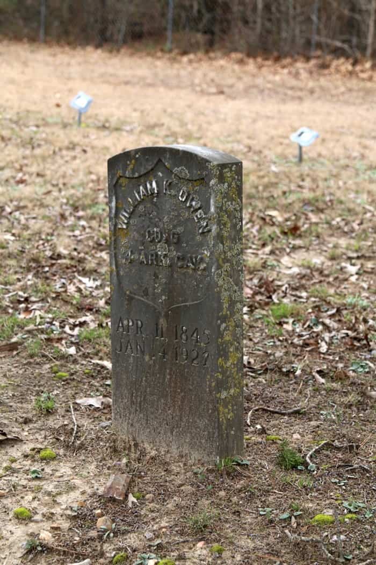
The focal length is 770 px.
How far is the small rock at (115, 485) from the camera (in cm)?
398.8
